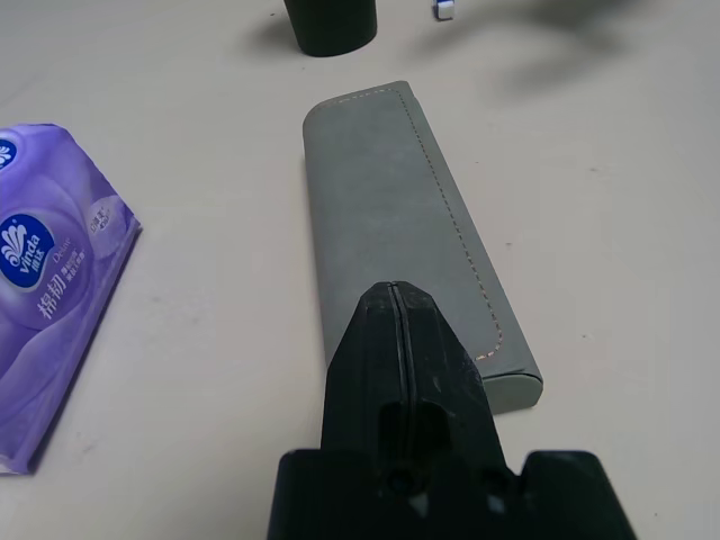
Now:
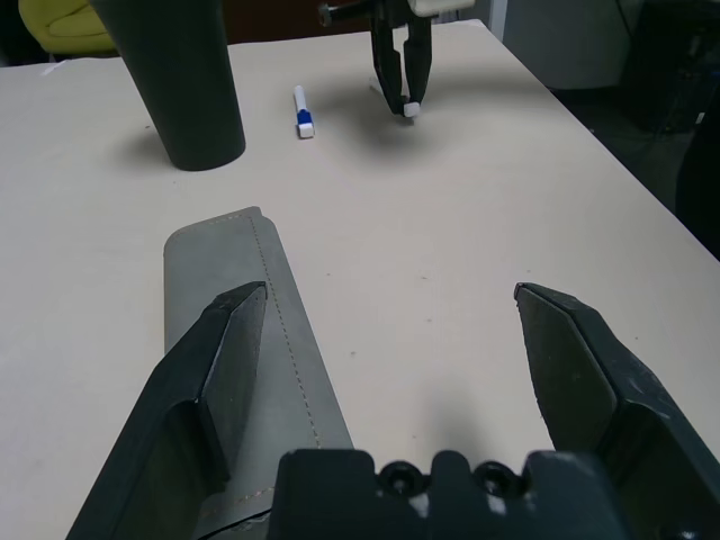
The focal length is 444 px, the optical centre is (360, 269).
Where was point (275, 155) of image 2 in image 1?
[410, 39]
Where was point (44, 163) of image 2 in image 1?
[176, 53]
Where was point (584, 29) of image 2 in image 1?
out of view
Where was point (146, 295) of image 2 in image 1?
[284, 176]
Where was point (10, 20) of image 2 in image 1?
out of view
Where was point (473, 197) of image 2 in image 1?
[661, 79]
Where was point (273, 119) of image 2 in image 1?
[406, 2]
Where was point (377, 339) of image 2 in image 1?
[544, 231]
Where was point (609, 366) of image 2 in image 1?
on the gripper
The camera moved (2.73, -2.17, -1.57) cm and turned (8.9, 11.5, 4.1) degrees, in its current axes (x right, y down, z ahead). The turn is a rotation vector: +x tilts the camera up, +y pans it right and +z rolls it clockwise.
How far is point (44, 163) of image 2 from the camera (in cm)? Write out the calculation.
In image 1: (176, 53)
Lens distortion: small
Corrected for the turn = (176, 53) rotated by (-8.9, -11.5, -4.1) degrees = (62, 131)
Shift in y = 131 - 163 = -32 px
Pixels from centre = 131 - 269 = -138 px
Depth = (focal length × move down - pixels from centre × move ahead) / shift = (444 × (-2.17) - (-138) × (-1.57)) / (-32) = (-963.48 - 216.66) / (-32) = -1180.14 / (-32) = 36.9 cm
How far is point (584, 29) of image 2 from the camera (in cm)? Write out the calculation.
In image 1: out of view, so can't triangulate
Depth by eye ≈ 179.7 cm
